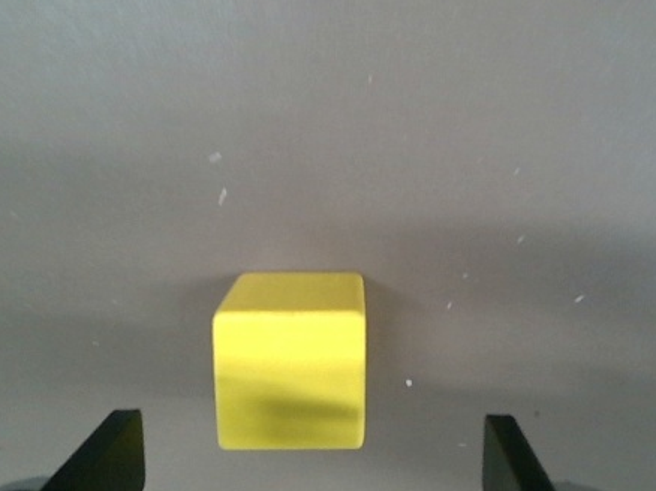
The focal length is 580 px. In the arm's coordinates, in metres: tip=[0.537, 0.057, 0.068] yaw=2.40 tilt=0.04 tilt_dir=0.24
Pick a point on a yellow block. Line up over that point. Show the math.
Yellow block: pixel (288, 328)
Where the gripper would land: (323, 398)
Offset right in the picture ≈ -0.011 m
Offset up in the picture ≈ 0.022 m
Picture right, in the arm's axes = (cos(yaw), sin(yaw)) = (cos(2.40), sin(2.40)) = (-0.737, 0.675)
Picture up, in the arm's axes = (-sin(yaw), cos(yaw)) = (-0.675, -0.737)
Move = offset right * picture right + offset up * picture up = -0.011 * (-0.737, 0.675) + 0.022 * (-0.675, -0.737) = (-0.007, -0.024) m
Goal = tip + move = (0.537, 0.057) + (-0.007, -0.024) = (0.530, 0.033) m
Length of the move = sqrt((-0.007)^2 + (-0.024)^2) = 0.025 m
Lined up to begin with (within 0.02 m)? 0.025 >= 0.02, so no
